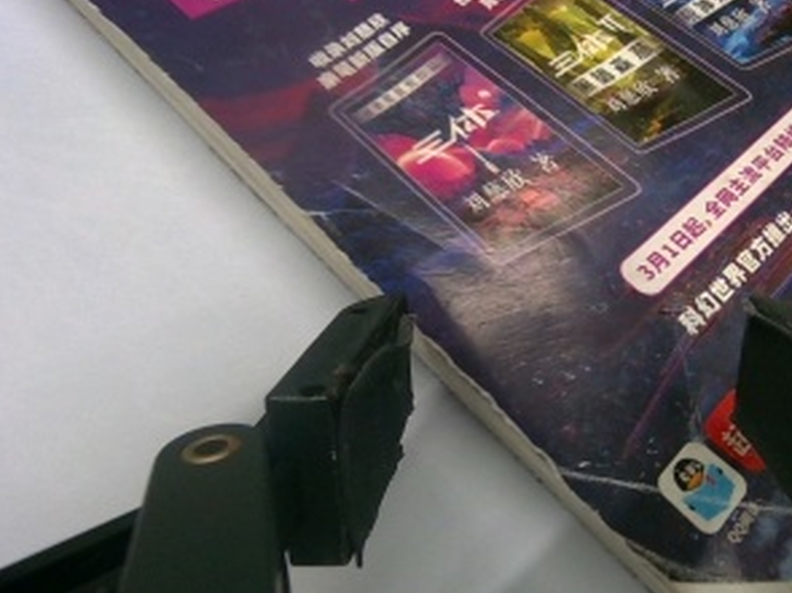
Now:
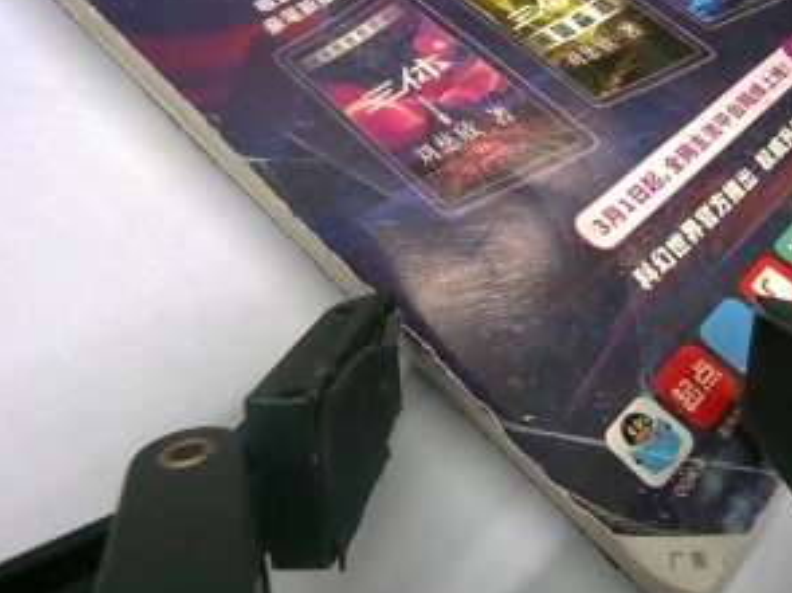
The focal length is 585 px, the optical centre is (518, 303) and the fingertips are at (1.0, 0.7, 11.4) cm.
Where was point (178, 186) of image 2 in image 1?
[243, 239]
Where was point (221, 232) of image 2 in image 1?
[284, 283]
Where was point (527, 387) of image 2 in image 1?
[581, 434]
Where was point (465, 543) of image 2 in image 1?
[521, 588]
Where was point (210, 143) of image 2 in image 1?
[273, 197]
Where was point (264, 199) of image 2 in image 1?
[324, 251]
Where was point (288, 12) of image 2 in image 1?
[341, 66]
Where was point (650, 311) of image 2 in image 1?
[697, 356]
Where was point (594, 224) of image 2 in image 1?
[639, 269]
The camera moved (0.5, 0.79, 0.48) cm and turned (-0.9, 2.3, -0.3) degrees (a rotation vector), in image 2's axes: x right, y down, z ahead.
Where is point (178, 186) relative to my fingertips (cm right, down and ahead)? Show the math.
Match in image 1: (243, 239)
Lens distortion: small
Without the rotation = (243, 239) rotated by (0.9, -2.3, 0.3) degrees = (214, 227)
Disparity in y = 227 - 186 = 41 px
Pixels from centre = 227 - 303 = -76 px
Depth = (focal length * move down - pixels from centre * move ahead) / disparity = (585 * 0.79 - (-76) * 0.48) / 41 = (462.15 - (-36.48)) / 41 = 498.63 / 41 = 12.2 cm
Right of the camera = (x - centre x) * depth / focal length = (178 - 518) * 12.2 / 585 = -7.1 cm
Down from the camera = (y - centre y) * depth / focal length = (186 - 303) * 12.2 / 585 = -2.4 cm
Offset = (right, down, depth) - fingertips = (-7.1, -2.4, 12.2) - (1.0, 0.7, 11.4) = (-8.1, -3.1, 0.8) cm
Is that point where the fingertips would close? no
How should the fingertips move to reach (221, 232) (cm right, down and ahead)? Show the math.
Match in image 1: (284, 283)
Lens distortion: small
Without the rotation = (284, 283) rotated by (0.9, -2.3, 0.3) degrees = (256, 272)
Disparity in y = 272 - 232 = 40 px
Pixels from centre = 272 - 303 = -31 px
Depth = (focal length * move down - pixels from centre * move ahead) / disparity = (585 * 0.79 - (-31) * 0.48) / 40 = (462.15 - (-14.88)) / 40 = 477.03 / 40 = 11.9 cm
Right of the camera = (x - centre x) * depth / focal length = (221 - 518) * 11.9 / 585 = -6.0 cm
Down from the camera = (y - centre y) * depth / focal length = (232 - 303) * 11.9 / 585 = -1.4 cm
Offset = (right, down, depth) - fingertips = (-6.0, -1.4, 11.9) - (1.0, 0.7, 11.4) = (-7.0, -2.1, 0.5) cm
Is that point where the fingertips would close? no
